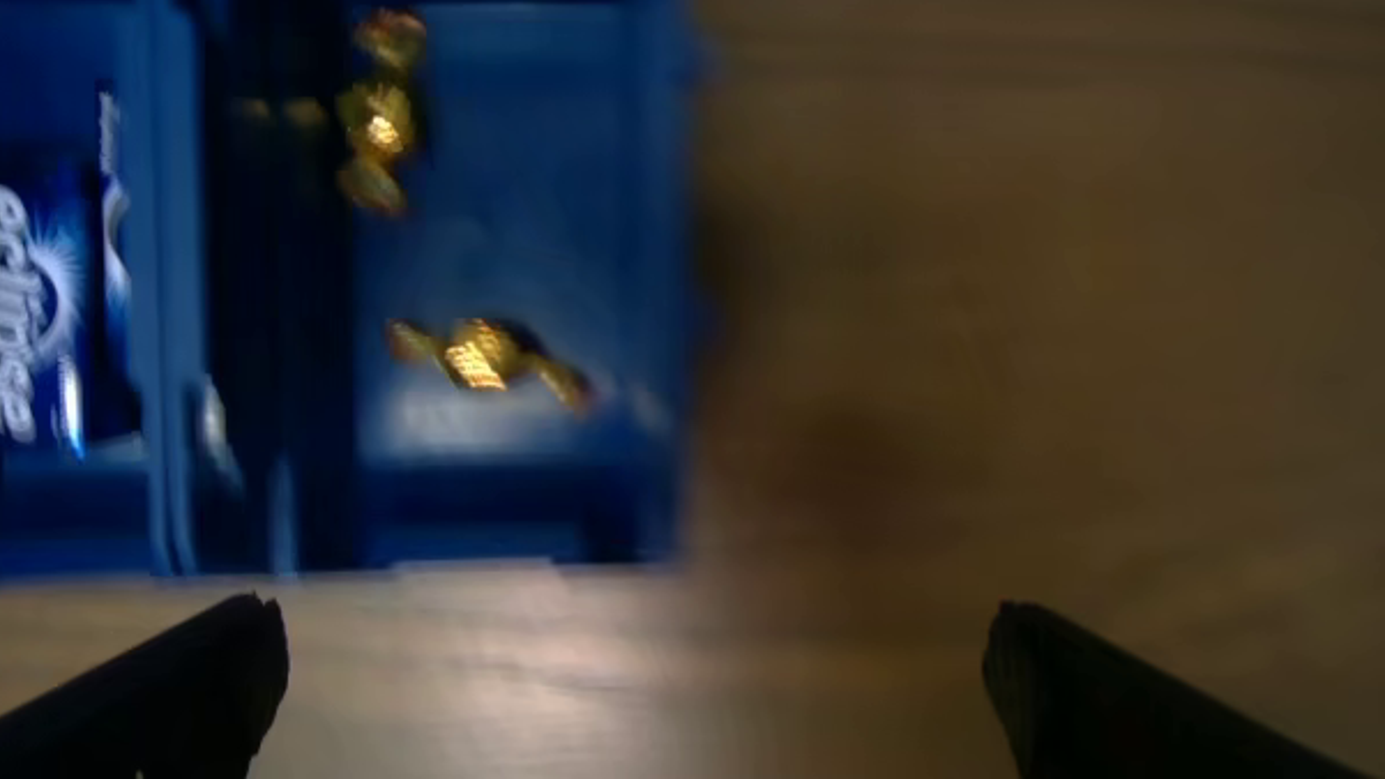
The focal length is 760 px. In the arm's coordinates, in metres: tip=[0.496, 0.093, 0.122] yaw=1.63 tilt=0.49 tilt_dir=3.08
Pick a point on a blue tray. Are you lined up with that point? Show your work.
Blue tray: at (404, 469)
Spot straight below the gripper: (618, 466)
Gap right in the image ≈ -0.065 m
Gap up in the image ≈ -0.002 m
Image right, in the arm's axes = (cos(yaw), sin(yaw)) = (cos(1.63), sin(1.63)) = (-0.059, 0.998)
Image up, in the arm's axes = (-sin(yaw), cos(yaw)) = (-0.998, -0.059)
Move = gap right × image right + gap up × image up = -0.065 × (-0.059, 0.998) + (-0.002) × (-0.998, -0.059) = (0.006, -0.065) m
New position = tip + move = (0.496, 0.093) + (0.006, -0.065) = (0.502, 0.028) m
Distance to move = √(0.006² + (-0.065)²) = 0.065 m
Lined up (within 0.02 m)? 0.065 ≥ 0.02, so no
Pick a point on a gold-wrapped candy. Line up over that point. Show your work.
Gold-wrapped candy: at (492, 353)
Spot straight below the gripper: (618, 466)
Gap right in the image ≈ -0.038 m
Gap up in the image ≈ 0.033 m
Image right, in the arm's axes = (cos(yaw), sin(yaw)) = (cos(1.63), sin(1.63)) = (-0.059, 0.998)
Image up, in the arm's axes = (-sin(yaw), cos(yaw)) = (-0.998, -0.059)
Move = gap right × image right + gap up × image up = -0.038 × (-0.059, 0.998) + 0.033 × (-0.998, -0.059) = (-0.031, -0.040) m
New position = tip + move = (0.496, 0.093) + (-0.031, -0.040) = (0.465, 0.053) m
Distance to move = √((-0.031)² + (-0.040)²) = 0.051 m
Already lined up (within 0.02 m)? 0.051 ≥ 0.02, so no
